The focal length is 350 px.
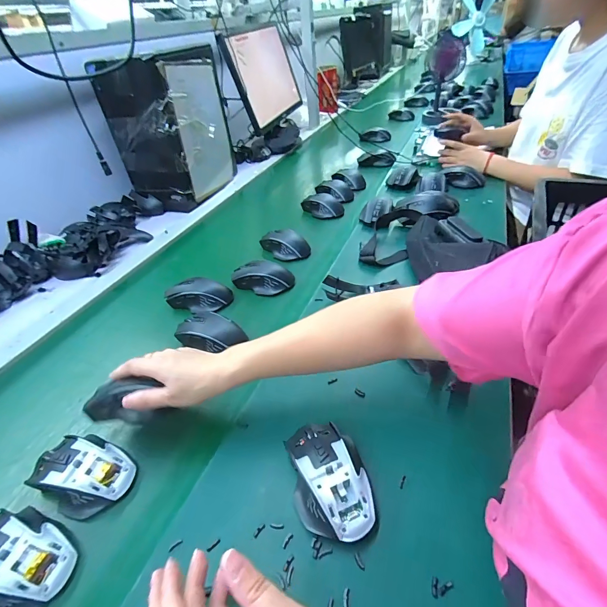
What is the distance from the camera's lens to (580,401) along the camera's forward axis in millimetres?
223

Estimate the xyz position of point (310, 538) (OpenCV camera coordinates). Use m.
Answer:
(0.006, 0.217, 0.322)

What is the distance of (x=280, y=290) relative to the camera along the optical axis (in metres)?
0.615

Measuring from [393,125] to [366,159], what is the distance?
504mm

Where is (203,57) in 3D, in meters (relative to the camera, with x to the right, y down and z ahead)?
(-0.261, -0.640, 0.908)

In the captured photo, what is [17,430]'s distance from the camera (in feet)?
1.500

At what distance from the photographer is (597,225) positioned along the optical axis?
0.213 meters

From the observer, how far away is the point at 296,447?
14.37 inches

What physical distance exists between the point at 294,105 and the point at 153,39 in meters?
0.520

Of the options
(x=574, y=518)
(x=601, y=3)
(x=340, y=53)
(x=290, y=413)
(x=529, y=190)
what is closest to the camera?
(x=574, y=518)

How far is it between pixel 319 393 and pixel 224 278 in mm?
394

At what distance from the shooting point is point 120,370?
0.388 metres

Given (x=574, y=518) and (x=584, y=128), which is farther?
(x=584, y=128)

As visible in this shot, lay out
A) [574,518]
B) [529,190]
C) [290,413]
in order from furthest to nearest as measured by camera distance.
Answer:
[529,190] > [290,413] > [574,518]

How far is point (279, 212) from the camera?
3.319ft

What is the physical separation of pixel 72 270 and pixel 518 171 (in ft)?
3.442

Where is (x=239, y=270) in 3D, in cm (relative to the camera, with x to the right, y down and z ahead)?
(-11.5, -5.9, 63.5)

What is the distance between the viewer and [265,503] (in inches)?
13.78

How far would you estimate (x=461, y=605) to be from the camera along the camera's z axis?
0.276 m

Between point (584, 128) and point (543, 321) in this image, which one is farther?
point (584, 128)

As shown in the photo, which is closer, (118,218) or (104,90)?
(104,90)

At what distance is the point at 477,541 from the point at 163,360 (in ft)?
1.139

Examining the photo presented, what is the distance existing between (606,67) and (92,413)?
105.3cm
